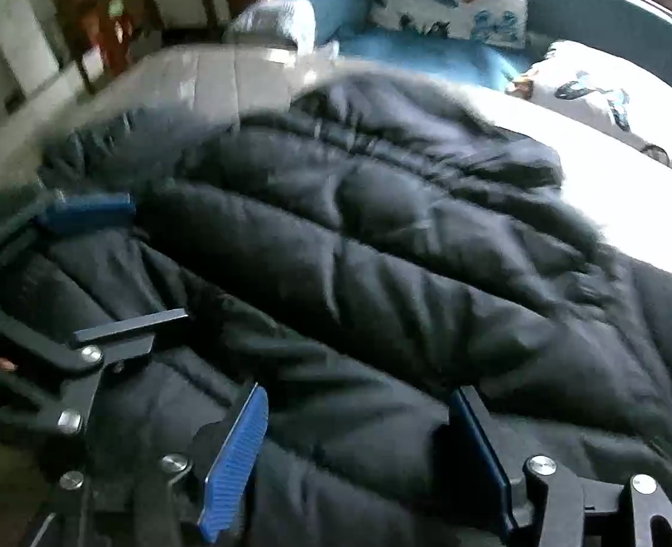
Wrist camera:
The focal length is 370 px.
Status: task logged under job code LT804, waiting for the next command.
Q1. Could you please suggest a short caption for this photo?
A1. Gripper jaws over a black quilted jacket

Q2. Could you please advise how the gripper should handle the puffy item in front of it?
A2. Grip the fabric gently, without snagging it.

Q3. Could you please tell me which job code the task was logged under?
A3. The task was logged under job code LT804.

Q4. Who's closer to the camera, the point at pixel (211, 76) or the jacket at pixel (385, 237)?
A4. The jacket

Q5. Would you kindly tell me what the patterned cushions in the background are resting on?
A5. The patterned cushions are resting on a blue seat.

